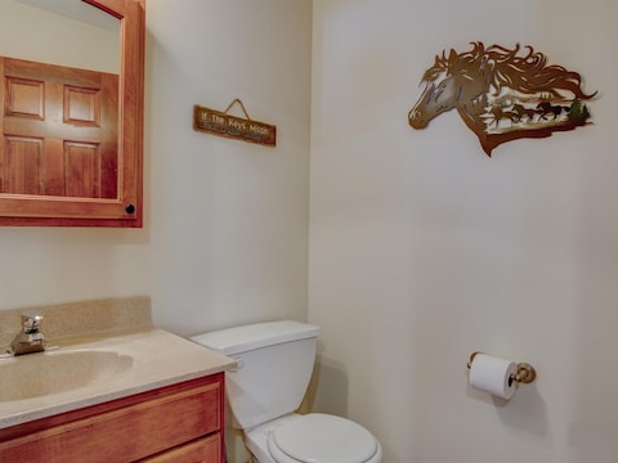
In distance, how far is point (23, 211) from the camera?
1.11 m

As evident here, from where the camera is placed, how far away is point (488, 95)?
1460 mm

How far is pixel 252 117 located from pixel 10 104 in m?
0.89

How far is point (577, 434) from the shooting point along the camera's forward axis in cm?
128

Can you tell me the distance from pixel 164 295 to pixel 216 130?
68cm

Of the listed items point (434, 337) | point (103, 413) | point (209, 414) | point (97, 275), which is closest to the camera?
point (103, 413)

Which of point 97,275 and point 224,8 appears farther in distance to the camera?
point 224,8

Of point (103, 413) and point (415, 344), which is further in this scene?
point (415, 344)

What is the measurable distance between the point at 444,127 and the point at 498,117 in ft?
0.65

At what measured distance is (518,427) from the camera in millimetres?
1398

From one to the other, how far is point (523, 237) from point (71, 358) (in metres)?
1.47

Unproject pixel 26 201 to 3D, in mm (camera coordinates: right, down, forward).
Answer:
(-789, -84, 1114)

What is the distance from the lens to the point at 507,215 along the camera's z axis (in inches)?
55.9

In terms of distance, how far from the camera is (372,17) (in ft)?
5.86

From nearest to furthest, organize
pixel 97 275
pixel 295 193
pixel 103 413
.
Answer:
pixel 103 413
pixel 97 275
pixel 295 193

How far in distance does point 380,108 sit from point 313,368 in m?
1.20

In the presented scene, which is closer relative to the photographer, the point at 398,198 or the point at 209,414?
the point at 209,414

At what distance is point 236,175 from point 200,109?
30 cm

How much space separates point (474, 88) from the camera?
149 centimetres

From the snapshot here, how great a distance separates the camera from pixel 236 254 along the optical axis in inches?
67.6

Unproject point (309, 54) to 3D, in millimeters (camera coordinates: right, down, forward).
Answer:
(2, -879, 2008)

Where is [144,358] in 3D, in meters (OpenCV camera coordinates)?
(-0.46, 0.35, 1.12)

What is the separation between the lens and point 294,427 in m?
1.50
